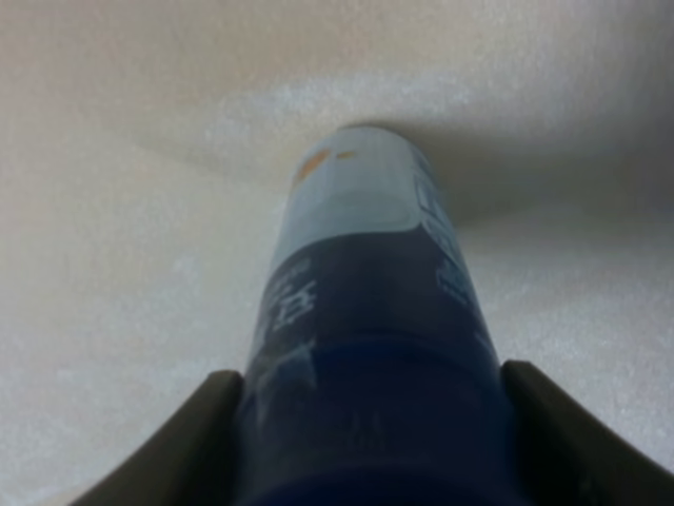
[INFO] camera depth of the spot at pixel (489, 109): 9 in
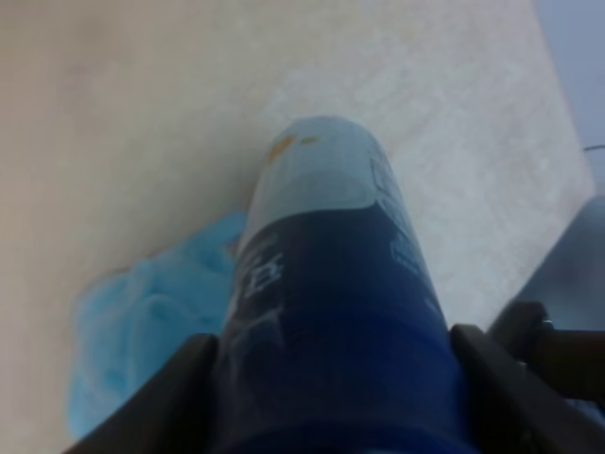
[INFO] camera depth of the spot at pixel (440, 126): 23 in
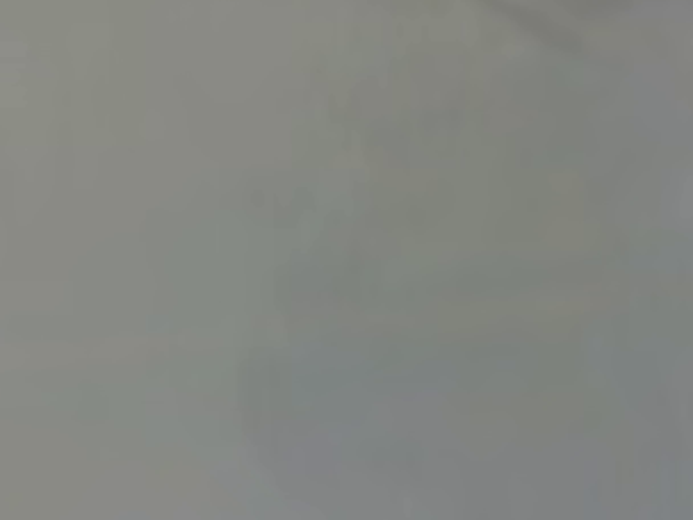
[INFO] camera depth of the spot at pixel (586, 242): 16 in
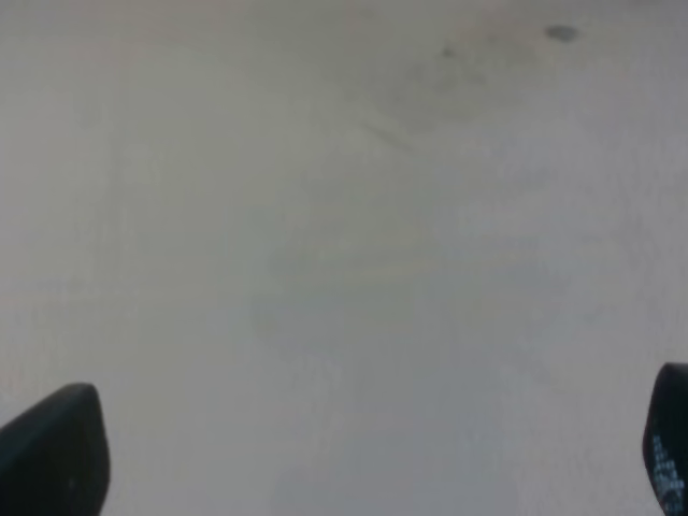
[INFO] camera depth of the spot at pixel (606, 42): 20 in
